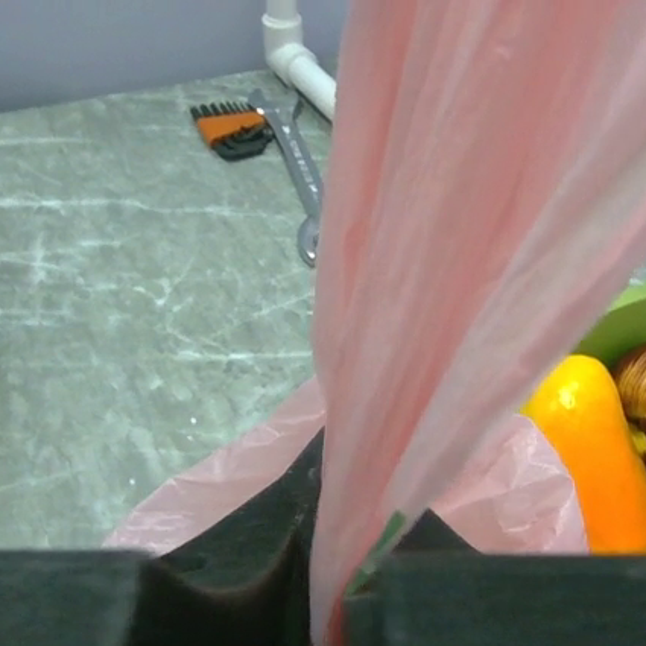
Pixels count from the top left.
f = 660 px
Prompt: Gripper fixed: must the small wrench seen at (283, 122) move left to align with it? Write 1 for yes and 0 for no.
Response: 0

Prompt: Hey, if I nudge the gripper 20 cm forward, are the fingertips going to end up past the small wrench seen at (283, 122)? Write 1 for yes and 0 for no.
Response: 0

